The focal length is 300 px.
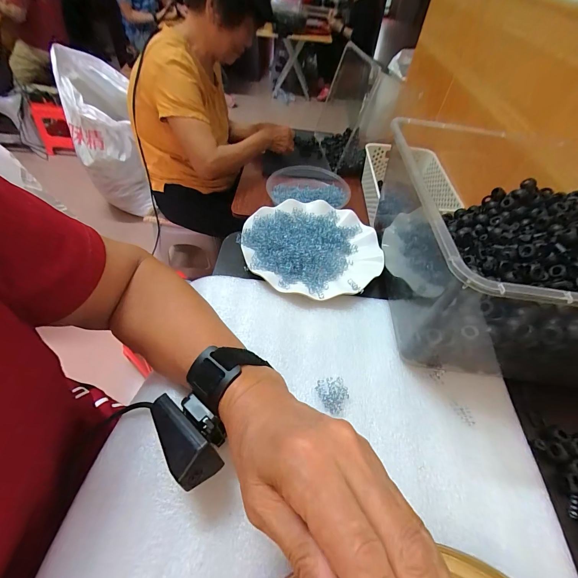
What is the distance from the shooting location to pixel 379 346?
1.065 feet

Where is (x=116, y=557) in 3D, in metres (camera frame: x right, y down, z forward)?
(-0.117, 0.183, 0.204)

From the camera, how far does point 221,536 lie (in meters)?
0.212

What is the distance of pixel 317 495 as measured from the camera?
124 millimetres

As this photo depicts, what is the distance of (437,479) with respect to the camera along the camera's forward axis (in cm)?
24.9

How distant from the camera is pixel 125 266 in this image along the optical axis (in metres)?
0.312

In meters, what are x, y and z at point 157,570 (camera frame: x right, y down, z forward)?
(-0.088, 0.188, 0.200)

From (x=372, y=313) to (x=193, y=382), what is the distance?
8.54 inches

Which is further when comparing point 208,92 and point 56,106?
point 56,106

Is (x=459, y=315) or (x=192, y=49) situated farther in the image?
(x=192, y=49)

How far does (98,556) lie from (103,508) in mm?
27

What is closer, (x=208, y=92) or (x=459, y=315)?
(x=459, y=315)

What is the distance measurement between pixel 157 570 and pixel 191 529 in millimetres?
28

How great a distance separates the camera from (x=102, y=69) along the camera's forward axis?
52.50 inches

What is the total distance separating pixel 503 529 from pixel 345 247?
321 millimetres

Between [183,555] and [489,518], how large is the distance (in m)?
0.229

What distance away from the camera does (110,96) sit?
1.381m

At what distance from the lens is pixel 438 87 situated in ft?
3.303

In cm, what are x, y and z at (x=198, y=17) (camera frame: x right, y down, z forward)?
(-24.8, -74.4, 82.0)

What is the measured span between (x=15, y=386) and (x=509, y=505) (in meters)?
0.379

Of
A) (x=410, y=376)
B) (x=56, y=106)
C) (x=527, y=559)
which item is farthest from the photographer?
(x=56, y=106)

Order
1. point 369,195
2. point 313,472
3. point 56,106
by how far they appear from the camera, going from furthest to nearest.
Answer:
point 56,106, point 369,195, point 313,472

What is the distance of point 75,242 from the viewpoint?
0.251 metres
